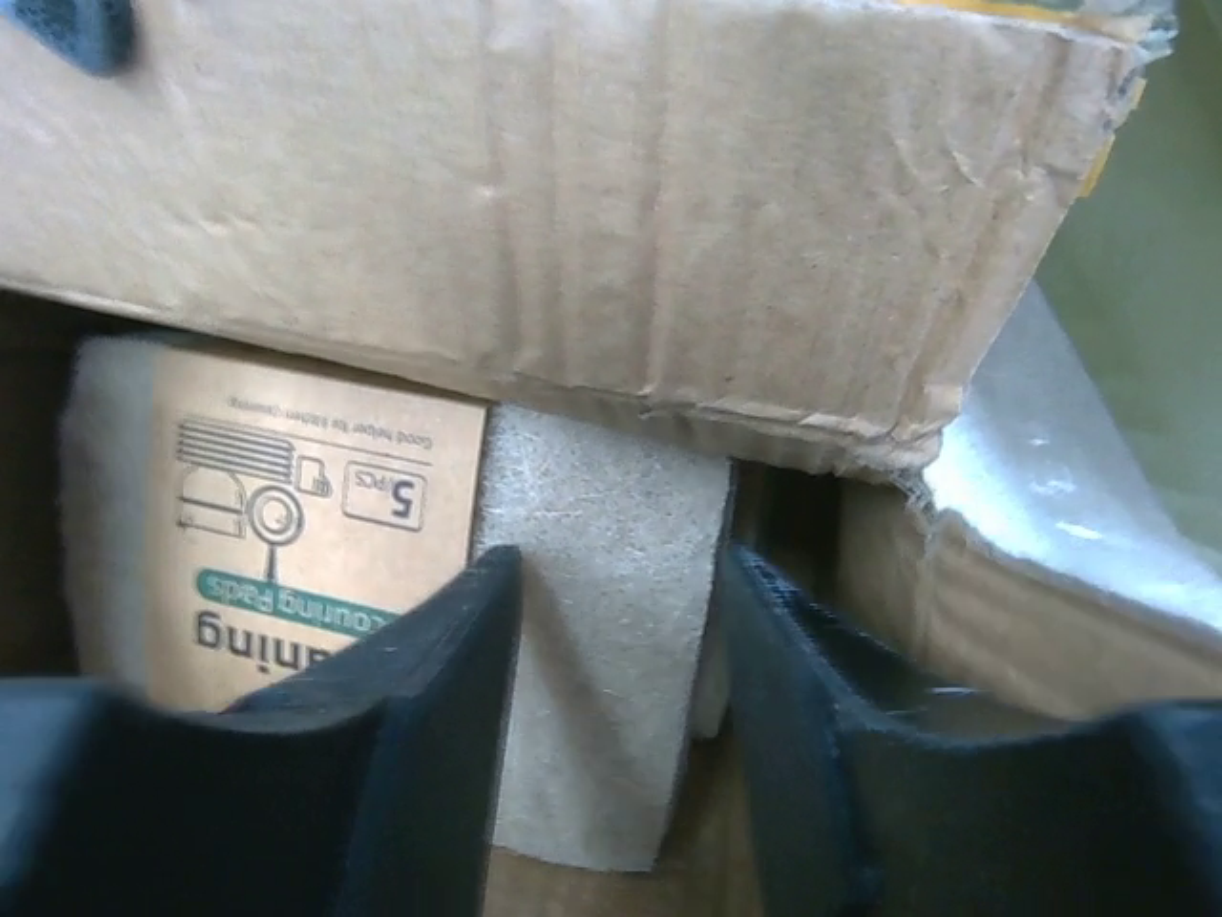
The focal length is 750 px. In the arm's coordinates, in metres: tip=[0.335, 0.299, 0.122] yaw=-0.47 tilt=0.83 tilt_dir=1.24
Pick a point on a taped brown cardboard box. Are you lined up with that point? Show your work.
Taped brown cardboard box: at (749, 230)
Going straight down, the gripper lands at: (619, 560)
Offset right in the picture ~ 0.024 m
Offset up in the picture ~ 0.049 m
Picture right, in the arm's axes = (cos(yaw), sin(yaw)) = (cos(-0.47), sin(-0.47)) = (0.892, -0.453)
Picture up, in the arm's axes = (-sin(yaw), cos(yaw)) = (0.453, 0.892)
Move = offset right * picture right + offset up * picture up = 0.024 * (0.892, -0.453) + 0.049 * (0.453, 0.892) = (0.044, 0.033) m
Goal = tip + move = (0.335, 0.299) + (0.044, 0.033) = (0.379, 0.332) m
Length of the move = sqrt(0.044**2 + 0.033**2) = 0.055 m
Lined up (within 0.02 m)? 0.055 >= 0.02, so no
